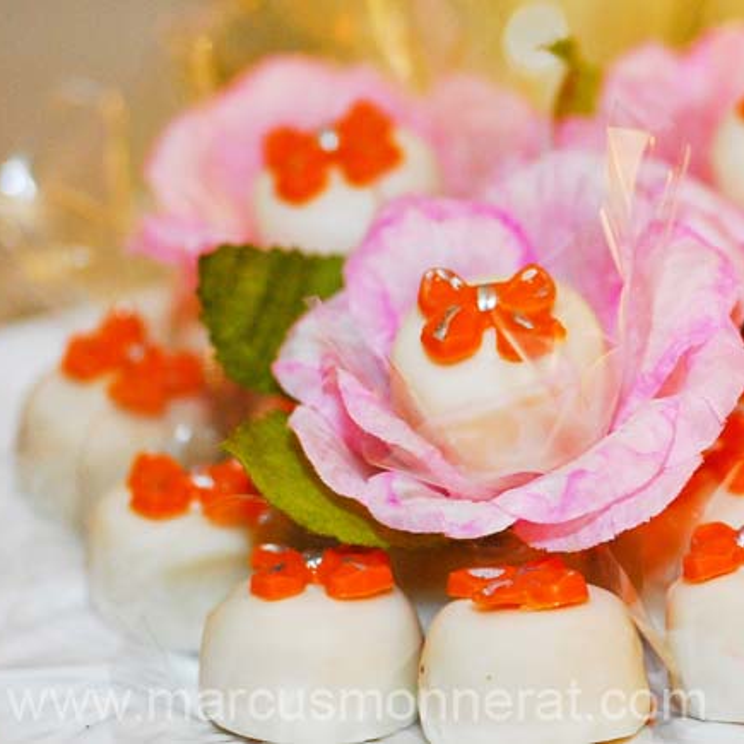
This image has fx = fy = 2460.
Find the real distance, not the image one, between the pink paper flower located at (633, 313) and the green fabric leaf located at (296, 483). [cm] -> Approximately 5.2 cm
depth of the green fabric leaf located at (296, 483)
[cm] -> Approximately 33.7 cm
